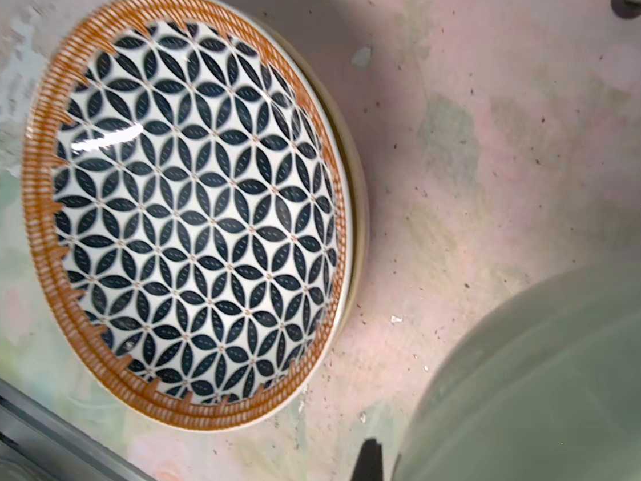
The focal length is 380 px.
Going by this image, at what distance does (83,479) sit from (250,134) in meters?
0.293

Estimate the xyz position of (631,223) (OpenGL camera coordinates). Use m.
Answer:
(0.150, 0.008, -0.161)

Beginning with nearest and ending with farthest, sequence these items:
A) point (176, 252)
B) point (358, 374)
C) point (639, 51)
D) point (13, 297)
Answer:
point (639, 51) < point (358, 374) < point (176, 252) < point (13, 297)

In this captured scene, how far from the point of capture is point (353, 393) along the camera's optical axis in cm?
23.4

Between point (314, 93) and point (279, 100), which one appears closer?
point (314, 93)

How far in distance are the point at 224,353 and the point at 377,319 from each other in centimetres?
9.1

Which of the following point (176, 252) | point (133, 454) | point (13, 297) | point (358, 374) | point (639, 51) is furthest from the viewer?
point (13, 297)

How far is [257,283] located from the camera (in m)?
0.230

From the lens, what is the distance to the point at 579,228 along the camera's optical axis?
0.171 meters

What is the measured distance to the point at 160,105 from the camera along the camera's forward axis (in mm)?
240

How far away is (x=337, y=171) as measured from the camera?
6.45 inches

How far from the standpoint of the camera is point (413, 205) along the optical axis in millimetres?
206

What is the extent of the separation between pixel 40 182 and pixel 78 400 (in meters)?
0.163

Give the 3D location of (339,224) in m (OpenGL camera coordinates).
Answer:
(0.010, 0.006, -0.170)

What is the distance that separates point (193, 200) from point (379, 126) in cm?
11.5

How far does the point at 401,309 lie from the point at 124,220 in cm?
17.9

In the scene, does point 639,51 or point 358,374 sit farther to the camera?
point 358,374

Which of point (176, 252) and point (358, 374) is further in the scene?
point (176, 252)

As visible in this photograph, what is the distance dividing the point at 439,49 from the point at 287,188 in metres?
0.104

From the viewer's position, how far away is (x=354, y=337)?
0.230m

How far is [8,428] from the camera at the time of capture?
0.365 metres

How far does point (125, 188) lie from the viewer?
0.864 feet

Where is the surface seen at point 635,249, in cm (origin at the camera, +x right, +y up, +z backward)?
(15.2, -0.4, -16.2)
